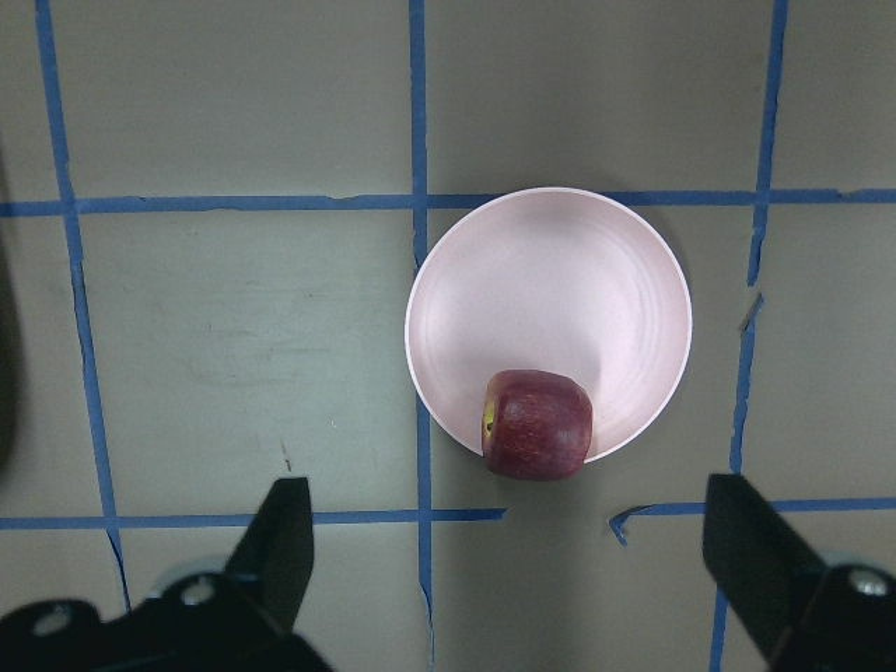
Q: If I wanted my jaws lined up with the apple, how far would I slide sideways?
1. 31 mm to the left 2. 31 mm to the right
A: 2
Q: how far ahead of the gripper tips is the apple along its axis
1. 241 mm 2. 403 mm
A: 1
